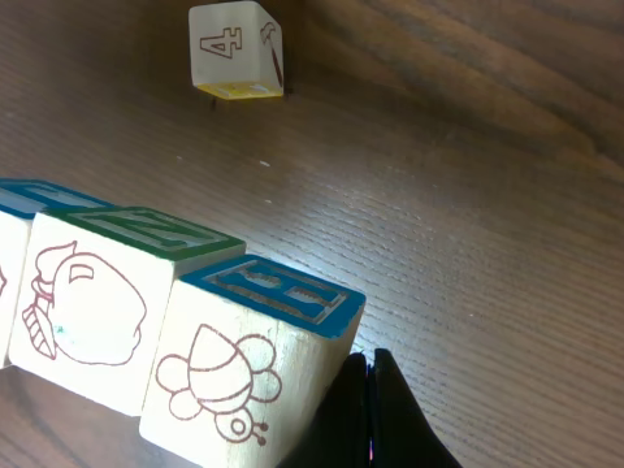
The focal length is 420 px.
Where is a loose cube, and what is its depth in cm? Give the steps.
Location: (237, 48)
Opposite edges: (190, 55), (282, 47)
Size in pixels = √((282 - 190)² + (55 - 47)²) = 92 px
Real size ≈ 3.8 cm
Depth = focal length · real size / size in pixels = 420 · 3.8 / 92 = 17.3 cm
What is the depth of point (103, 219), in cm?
9.6
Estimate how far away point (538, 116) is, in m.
0.174
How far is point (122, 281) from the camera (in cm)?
8.1
